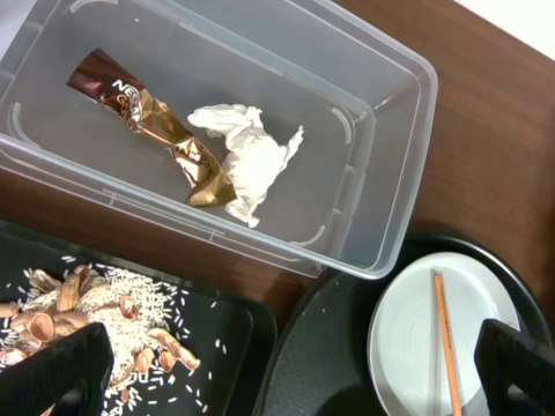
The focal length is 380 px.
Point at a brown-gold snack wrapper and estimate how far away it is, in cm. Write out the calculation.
Location: (100, 79)
Edge pixels: (83, 61), (226, 202)
Apparent span = √((226 − 83)² + (202 − 61)²) = 201 px
Physical span ≈ 14.5 cm
Depth = focal length × physical span ÷ apparent span = 380 × 14.5 ÷ 201 = 27.4 cm
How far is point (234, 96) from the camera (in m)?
0.352
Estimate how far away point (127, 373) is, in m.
0.287
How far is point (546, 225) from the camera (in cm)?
47.7
